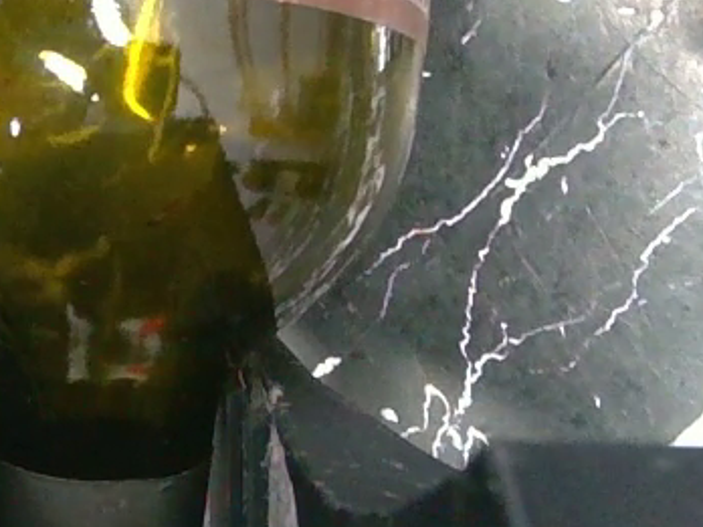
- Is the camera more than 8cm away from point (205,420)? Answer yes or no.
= Yes.
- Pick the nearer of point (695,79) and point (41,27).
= point (41,27)
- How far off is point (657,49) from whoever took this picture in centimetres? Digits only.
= 18.3
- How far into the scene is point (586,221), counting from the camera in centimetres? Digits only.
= 19.3
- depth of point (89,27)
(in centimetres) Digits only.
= 7.8
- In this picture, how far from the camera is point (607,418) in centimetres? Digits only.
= 20.1
